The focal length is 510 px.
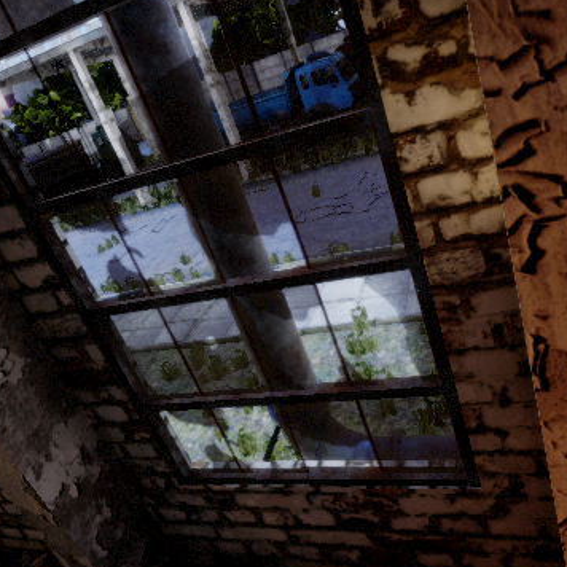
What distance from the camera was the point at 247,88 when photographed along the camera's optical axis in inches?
1884

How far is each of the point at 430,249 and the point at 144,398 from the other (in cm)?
307

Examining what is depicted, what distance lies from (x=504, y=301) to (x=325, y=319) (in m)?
7.41

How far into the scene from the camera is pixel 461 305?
3279 mm

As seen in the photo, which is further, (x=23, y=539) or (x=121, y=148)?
(x=121, y=148)

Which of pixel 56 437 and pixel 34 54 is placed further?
pixel 34 54

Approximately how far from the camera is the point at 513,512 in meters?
4.12

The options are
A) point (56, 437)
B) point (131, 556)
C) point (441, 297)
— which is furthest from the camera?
point (131, 556)

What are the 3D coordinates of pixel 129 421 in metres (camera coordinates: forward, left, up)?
(4.94, 1.46, -1.30)

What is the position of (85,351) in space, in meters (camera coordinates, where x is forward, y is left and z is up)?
(4.59, 1.76, -0.59)

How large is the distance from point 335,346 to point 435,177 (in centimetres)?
695

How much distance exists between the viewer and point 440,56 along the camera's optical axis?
256 centimetres

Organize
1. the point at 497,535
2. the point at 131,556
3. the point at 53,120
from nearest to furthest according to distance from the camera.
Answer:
the point at 497,535
the point at 131,556
the point at 53,120

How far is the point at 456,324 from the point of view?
336cm

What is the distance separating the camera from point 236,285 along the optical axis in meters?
3.75

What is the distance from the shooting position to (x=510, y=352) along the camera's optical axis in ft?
11.0

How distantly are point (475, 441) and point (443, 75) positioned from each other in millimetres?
2655

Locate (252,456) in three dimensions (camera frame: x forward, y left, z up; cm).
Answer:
(788, 47, -260)

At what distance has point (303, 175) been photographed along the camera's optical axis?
20704mm

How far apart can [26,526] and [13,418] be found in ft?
10.7

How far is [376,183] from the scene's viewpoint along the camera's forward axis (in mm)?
16694

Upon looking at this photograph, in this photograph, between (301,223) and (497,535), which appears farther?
(301,223)

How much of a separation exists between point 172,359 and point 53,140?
43.2 metres
